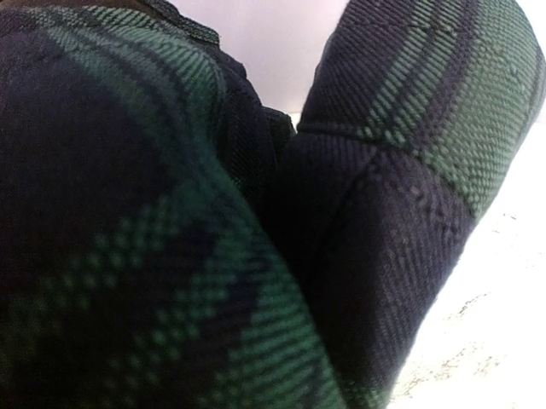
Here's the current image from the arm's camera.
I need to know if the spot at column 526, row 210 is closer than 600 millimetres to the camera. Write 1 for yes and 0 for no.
1

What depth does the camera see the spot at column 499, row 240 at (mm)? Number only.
292

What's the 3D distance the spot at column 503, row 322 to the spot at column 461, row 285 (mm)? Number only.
92

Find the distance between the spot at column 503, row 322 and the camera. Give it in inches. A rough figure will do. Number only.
11

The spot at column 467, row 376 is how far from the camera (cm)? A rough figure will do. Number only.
25

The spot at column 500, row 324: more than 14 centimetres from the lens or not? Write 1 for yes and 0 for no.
1

